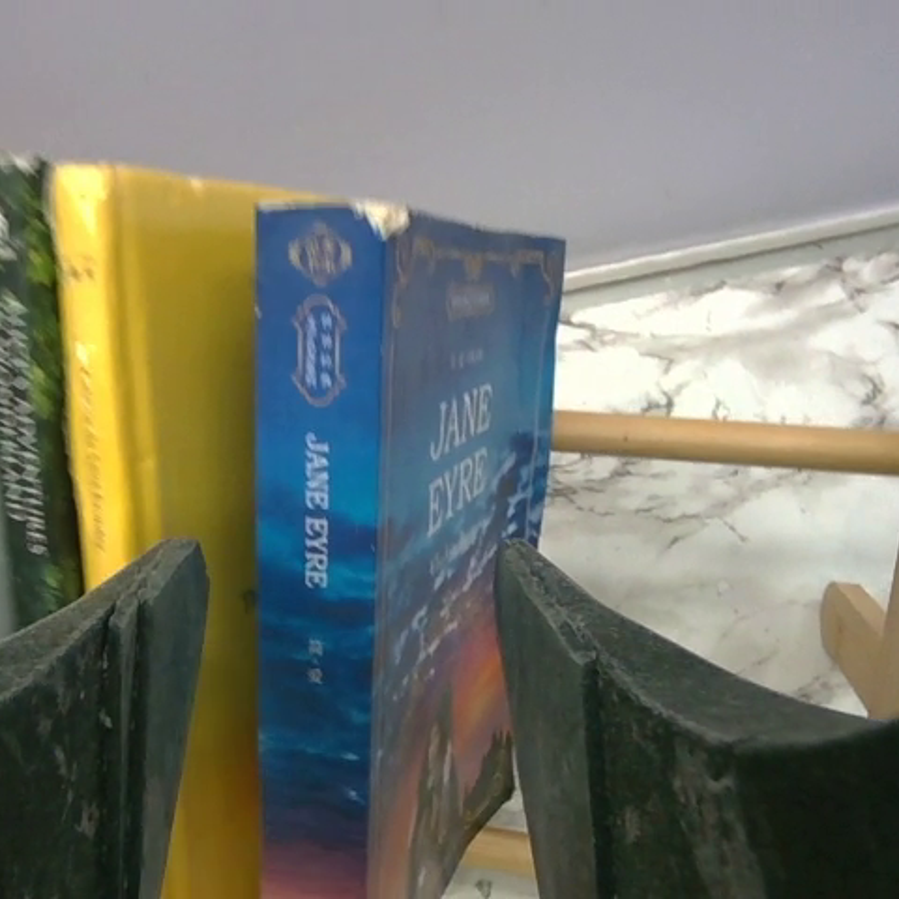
(1) Which way should the yellow book at (152, 225) be pushed to move it toward the nearest side edge of the photo, right or left?
(A) right
(B) left
Solution: (B) left
(2) Sweeping your eyes left to right across the picture, which one do you see second, the blue book at (407, 298) or the yellow book at (152, 225)?
(A) the blue book
(B) the yellow book
Solution: (A) the blue book
(3) In a pixel editor, which arrow, left or right, would you hold to drag a marker placed on the blue book at (407, 298) over to the dark green book at (15, 248)?
(A) left
(B) right
Solution: (A) left
